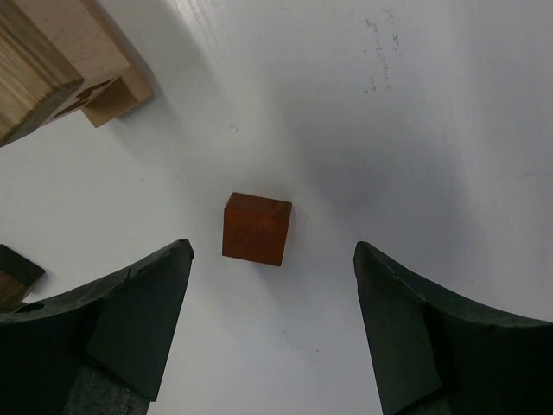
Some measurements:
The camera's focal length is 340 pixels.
Query: Checking: how far is the spot at [303, 278] from my camera right now? Use a full sentence.
Result: Seen from the camera, the spot at [303, 278] lies at a depth of 0.189 metres.
Query: Camera distance of the small red-brown cube @ [256, 228]? Use a full sentence.
Result: The small red-brown cube @ [256, 228] is at a depth of 0.158 metres.
Query: please estimate depth for the spot at [357, 83]
Tell me briefly.
Result: The camera depth at the spot at [357, 83] is 0.132 metres.
Query: Who's closer to the camera, the spot at [435, 243] or the spot at [47, 67]? Use a full sentence.
Result: Of the spot at [435, 243] and the spot at [47, 67], the shallower in depth is the spot at [47, 67].
Query: What's the depth to the spot at [3, 130]? Use a full sentence.
Result: From where the picture was taken, the spot at [3, 130] is about 0.093 metres away.
Query: What is the distance between the camera and the spot at [465, 31]? Tell me briefly.
Result: The spot at [465, 31] sits 0.118 metres from the camera.
Query: 0.037 metres: is the spot at [126, 329] farther than that from the camera?
Result: Yes
Query: Could you work out the distance between the small red-brown cube @ [256, 228] and the spot at [357, 83]? Use a full sentence.
Result: The direct distance between the small red-brown cube @ [256, 228] and the spot at [357, 83] works out to 0.076 metres.
